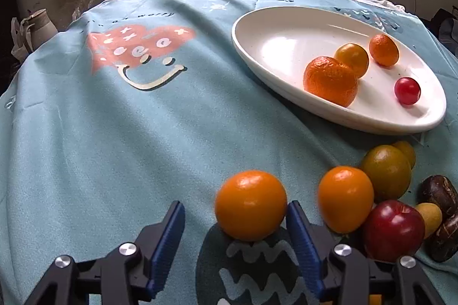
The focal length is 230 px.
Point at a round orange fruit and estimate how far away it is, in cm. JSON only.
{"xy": [250, 204], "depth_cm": 10.8}
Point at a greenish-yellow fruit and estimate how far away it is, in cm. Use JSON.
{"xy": [387, 172], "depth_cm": 12.1}
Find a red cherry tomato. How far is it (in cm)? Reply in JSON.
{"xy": [407, 90], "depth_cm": 18.3}
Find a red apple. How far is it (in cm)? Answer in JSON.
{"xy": [393, 231], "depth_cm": 9.5}
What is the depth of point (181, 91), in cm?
20.1
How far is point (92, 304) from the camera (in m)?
0.084
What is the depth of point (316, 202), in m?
0.140
